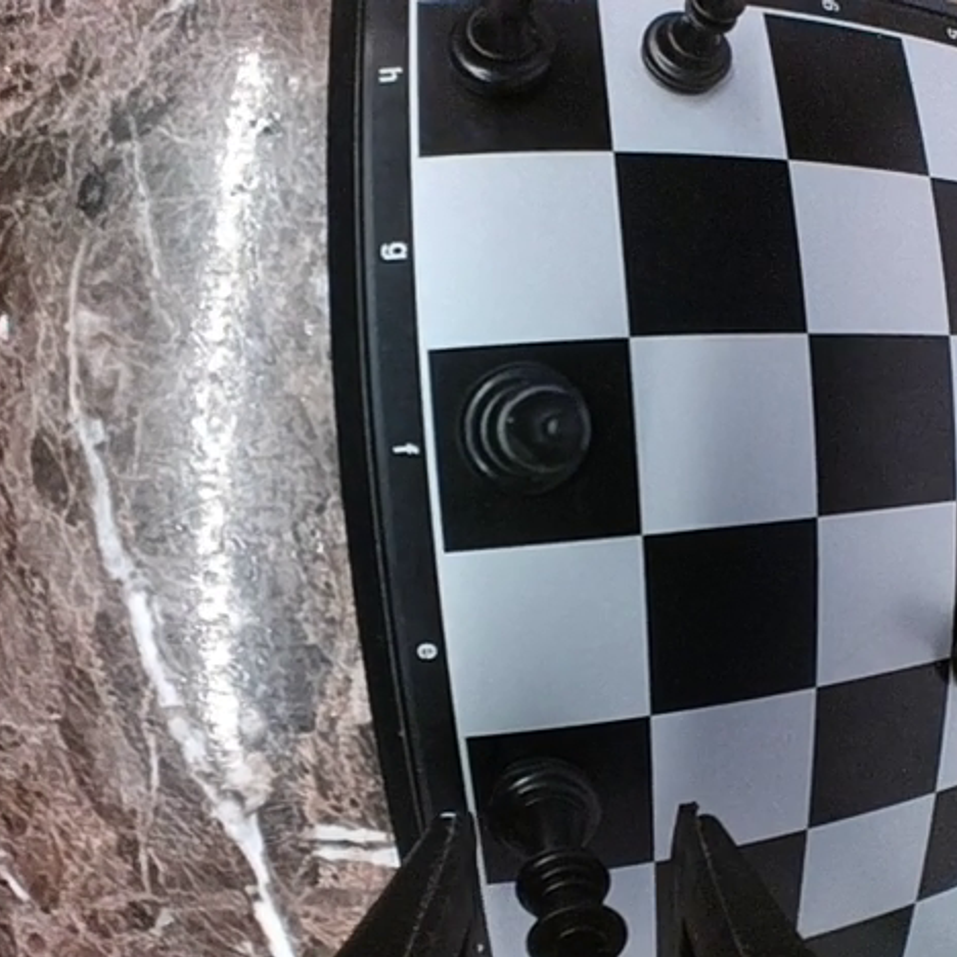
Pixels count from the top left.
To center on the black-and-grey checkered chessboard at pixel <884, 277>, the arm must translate right.
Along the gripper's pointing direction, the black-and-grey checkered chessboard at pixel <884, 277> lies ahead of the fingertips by 6 cm.
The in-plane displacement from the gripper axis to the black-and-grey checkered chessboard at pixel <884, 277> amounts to 6 cm to the right and 7 cm up.
